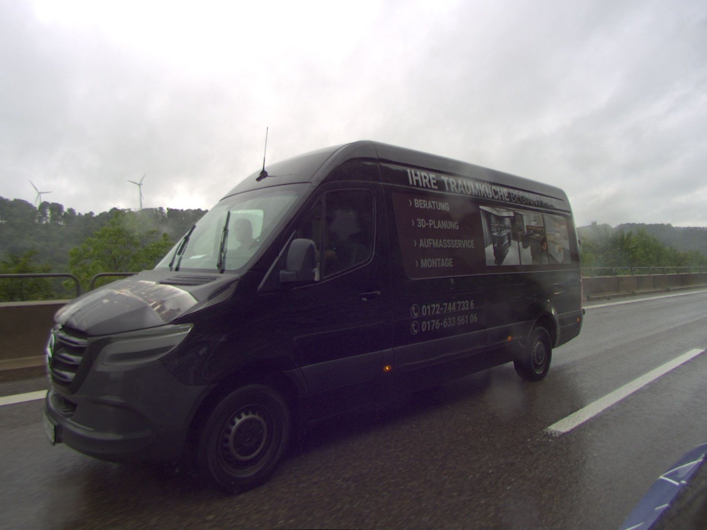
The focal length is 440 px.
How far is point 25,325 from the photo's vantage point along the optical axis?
18.6 feet

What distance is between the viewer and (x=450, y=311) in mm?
4370

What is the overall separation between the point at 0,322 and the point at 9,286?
17.9 feet

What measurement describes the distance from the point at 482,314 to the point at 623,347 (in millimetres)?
4667

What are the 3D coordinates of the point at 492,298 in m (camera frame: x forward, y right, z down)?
(4.80, 1.47, 0.34)

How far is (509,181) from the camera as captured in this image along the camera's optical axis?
217 inches

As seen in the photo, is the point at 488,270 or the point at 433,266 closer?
the point at 433,266

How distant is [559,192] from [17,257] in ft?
45.4

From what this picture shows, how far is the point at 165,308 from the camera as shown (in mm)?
2943

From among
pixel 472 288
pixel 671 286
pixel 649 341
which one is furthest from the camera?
pixel 671 286

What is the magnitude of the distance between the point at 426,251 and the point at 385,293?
69 cm

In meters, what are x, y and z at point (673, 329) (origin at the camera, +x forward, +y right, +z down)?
(10.28, 7.06, 1.36)

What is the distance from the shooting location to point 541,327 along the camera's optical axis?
227 inches

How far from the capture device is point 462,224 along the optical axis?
463 cm

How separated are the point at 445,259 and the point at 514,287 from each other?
1.33 m

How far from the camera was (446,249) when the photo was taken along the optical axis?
435 cm

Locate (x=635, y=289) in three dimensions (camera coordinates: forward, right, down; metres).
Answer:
(21.16, 12.89, 1.08)

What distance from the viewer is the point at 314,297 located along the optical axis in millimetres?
3213

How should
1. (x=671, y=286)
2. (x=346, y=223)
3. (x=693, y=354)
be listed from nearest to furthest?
(x=346, y=223) < (x=693, y=354) < (x=671, y=286)

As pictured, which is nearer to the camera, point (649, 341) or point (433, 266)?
point (433, 266)

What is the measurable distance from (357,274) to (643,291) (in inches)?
874

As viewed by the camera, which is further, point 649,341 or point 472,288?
point 649,341

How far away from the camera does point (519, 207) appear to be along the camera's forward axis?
5559mm
